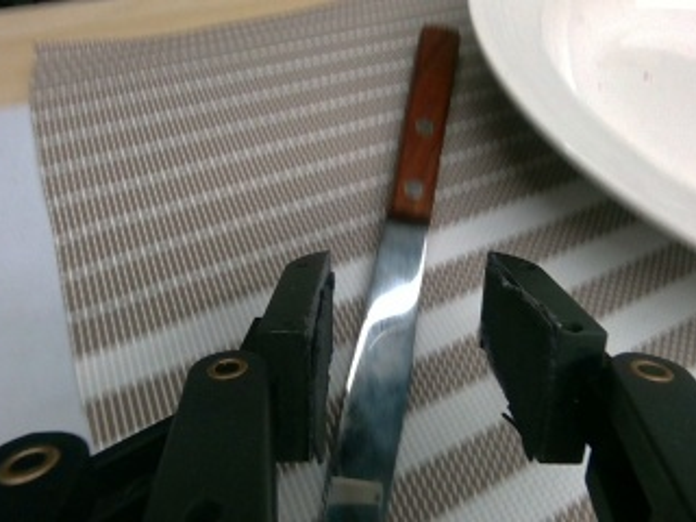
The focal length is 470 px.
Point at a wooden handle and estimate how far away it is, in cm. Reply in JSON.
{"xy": [440, 40], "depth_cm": 18.5}
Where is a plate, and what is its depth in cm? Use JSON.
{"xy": [670, 90], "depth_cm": 18.2}
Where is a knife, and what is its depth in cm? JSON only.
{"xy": [362, 464], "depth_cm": 10.6}
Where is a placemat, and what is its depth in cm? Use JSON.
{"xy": [218, 131], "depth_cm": 15.7}
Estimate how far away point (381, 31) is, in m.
0.20
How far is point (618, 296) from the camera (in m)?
0.14
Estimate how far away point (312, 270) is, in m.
0.09
